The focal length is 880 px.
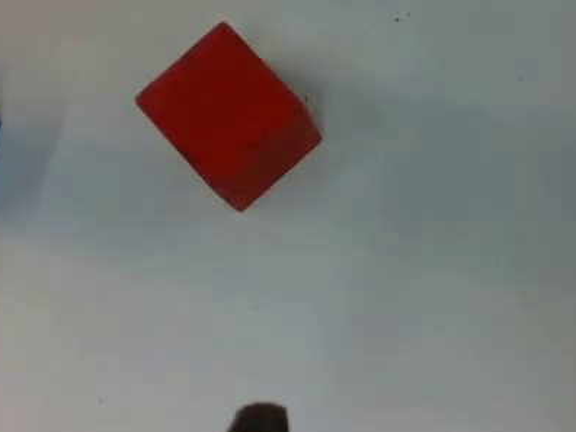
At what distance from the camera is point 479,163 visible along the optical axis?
369 millimetres

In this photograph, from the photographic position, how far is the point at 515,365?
348 millimetres

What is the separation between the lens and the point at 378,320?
0.36 metres

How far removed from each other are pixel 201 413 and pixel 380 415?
0.07 m

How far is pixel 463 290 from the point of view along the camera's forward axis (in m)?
0.36

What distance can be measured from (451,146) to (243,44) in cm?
9.8

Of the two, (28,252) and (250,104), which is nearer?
(250,104)

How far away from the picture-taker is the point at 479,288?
358mm

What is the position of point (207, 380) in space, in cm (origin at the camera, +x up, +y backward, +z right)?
(-6.9, -37.2, -3.4)

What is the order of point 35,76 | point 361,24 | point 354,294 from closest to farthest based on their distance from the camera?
1. point 354,294
2. point 361,24
3. point 35,76

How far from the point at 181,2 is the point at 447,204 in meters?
0.16

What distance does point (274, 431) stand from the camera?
0.11 metres

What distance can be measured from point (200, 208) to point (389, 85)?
0.324ft

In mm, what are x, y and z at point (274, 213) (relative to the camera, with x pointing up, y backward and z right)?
(1, -383, -6)

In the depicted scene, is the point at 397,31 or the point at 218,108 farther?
the point at 397,31

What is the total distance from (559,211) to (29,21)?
259 mm

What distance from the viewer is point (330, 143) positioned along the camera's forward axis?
38.5 cm

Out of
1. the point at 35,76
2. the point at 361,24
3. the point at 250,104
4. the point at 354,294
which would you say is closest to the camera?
the point at 250,104

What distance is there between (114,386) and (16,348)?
48 millimetres

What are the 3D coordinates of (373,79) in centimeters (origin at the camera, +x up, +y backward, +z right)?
(6.0, -38.7, 3.7)

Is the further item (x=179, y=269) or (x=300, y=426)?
(x=179, y=269)

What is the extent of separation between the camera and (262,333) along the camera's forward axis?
37.2cm

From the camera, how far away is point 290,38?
0.40 metres
